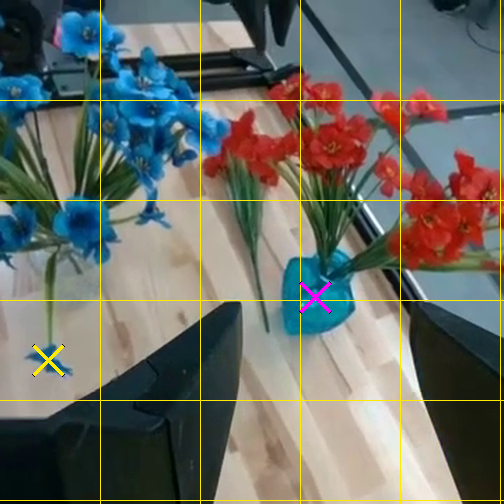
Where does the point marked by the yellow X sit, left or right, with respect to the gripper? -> left
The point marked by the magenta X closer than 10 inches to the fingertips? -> Nope
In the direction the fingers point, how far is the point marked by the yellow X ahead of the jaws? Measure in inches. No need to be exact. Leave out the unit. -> 6
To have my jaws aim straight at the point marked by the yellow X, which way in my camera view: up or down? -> down
